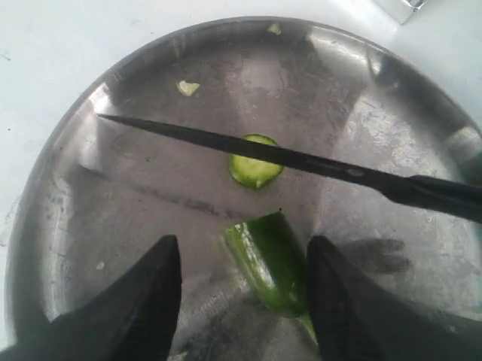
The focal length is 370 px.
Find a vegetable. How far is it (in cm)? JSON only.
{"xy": [271, 259], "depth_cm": 15.2}
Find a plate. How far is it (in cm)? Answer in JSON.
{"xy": [75, 195], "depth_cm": 16.8}
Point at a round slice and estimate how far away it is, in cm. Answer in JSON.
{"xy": [254, 162], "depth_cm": 18.4}
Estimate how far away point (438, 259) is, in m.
0.196
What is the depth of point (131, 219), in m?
0.170
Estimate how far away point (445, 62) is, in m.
0.257
